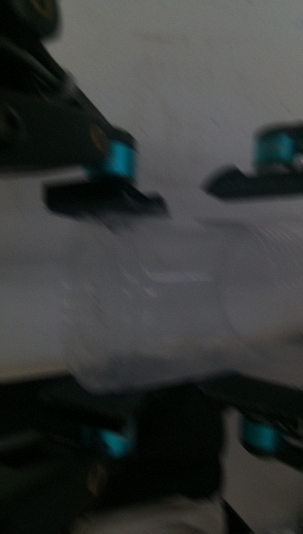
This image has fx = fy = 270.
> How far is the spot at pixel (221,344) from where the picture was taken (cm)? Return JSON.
{"value_cm": 8.8}
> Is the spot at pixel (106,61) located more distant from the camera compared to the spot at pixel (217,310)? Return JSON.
{"value": true}
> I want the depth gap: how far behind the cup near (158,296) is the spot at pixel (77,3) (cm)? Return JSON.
{"value_cm": 13.2}
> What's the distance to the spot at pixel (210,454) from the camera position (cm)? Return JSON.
{"value_cm": 37.5}
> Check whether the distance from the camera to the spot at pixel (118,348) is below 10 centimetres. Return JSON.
{"value": true}
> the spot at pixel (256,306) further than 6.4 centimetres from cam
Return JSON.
{"value": true}
